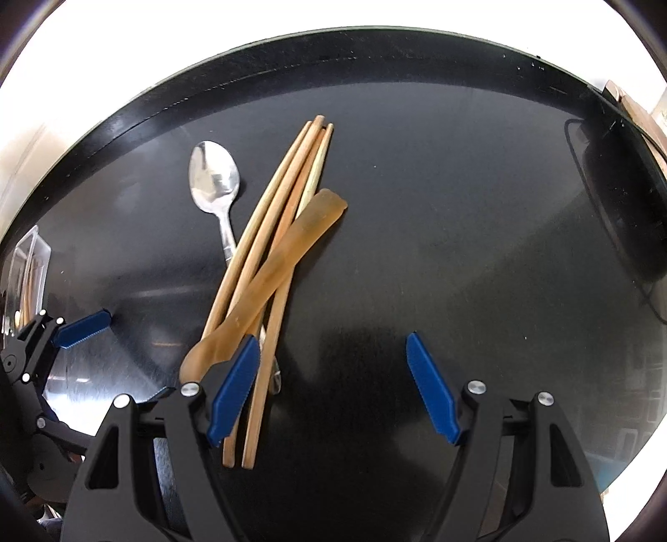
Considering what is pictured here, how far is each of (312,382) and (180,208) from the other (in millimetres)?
161

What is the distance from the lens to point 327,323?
0.131 m

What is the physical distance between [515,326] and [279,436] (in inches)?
5.68

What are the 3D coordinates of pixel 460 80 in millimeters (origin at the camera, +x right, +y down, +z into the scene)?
(136, -210, 188)

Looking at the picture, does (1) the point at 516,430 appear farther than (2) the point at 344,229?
No

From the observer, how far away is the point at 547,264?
0.123 meters

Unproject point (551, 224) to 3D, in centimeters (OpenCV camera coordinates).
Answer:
(15.6, -3.8, 13.1)

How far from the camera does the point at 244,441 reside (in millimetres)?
113

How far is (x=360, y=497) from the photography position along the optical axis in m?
0.100

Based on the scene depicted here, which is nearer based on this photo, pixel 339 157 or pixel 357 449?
pixel 357 449

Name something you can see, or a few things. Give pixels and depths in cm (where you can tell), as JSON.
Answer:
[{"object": "clear container", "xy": [28, 271]}, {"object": "wooden spoon", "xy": [275, 275], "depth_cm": 13.2}, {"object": "metal spoon", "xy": [213, 175], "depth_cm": 16.3}]

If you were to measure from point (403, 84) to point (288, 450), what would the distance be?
0.304 m

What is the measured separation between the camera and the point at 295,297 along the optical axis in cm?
13.8

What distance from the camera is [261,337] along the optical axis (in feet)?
0.421

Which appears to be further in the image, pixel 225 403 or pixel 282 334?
pixel 282 334

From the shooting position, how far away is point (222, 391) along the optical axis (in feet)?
0.246

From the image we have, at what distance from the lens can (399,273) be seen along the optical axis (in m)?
0.134

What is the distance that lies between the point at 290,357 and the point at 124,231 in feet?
0.640
